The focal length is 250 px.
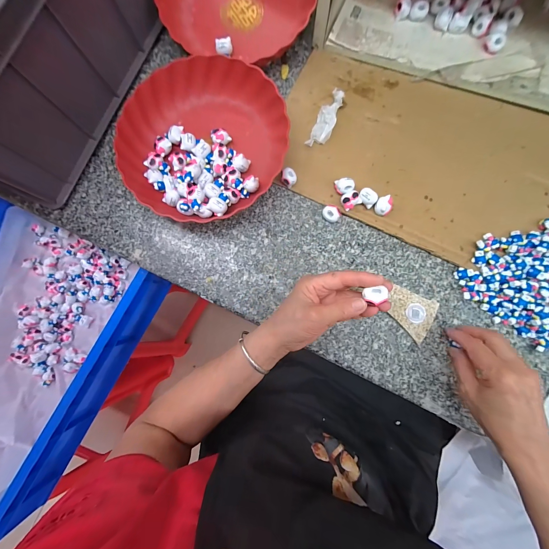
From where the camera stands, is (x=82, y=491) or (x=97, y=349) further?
(x=97, y=349)

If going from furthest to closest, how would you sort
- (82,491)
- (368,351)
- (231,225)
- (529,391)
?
1. (231,225)
2. (368,351)
3. (529,391)
4. (82,491)

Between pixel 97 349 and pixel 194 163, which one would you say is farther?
pixel 97 349

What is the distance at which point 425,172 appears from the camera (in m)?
0.376

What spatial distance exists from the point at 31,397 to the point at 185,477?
1.957 ft

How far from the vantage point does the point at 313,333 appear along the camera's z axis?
0.267 m

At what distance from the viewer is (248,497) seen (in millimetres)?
193

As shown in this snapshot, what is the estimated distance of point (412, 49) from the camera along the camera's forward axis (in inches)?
15.52

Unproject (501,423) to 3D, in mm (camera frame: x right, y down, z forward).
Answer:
(231, 152, 258)

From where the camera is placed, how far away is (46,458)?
48.9cm

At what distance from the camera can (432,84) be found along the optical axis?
0.393 metres

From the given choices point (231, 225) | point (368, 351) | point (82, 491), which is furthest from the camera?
point (231, 225)

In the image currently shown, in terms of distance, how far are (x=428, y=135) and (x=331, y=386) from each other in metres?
0.434

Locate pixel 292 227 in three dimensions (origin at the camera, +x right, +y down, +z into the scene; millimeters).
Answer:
(27, -70, 382)

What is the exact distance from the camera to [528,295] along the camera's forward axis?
1.065ft

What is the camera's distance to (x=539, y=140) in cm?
37.4

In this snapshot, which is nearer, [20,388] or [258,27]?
[258,27]

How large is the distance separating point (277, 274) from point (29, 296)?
24.88 inches

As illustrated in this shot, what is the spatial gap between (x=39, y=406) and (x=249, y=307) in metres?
0.594

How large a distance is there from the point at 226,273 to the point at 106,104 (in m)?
0.333

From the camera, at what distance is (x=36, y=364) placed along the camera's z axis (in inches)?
22.38

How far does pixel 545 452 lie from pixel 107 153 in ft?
2.199

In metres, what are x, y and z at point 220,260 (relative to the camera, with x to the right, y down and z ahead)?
(-0.081, -0.021, 0.379)
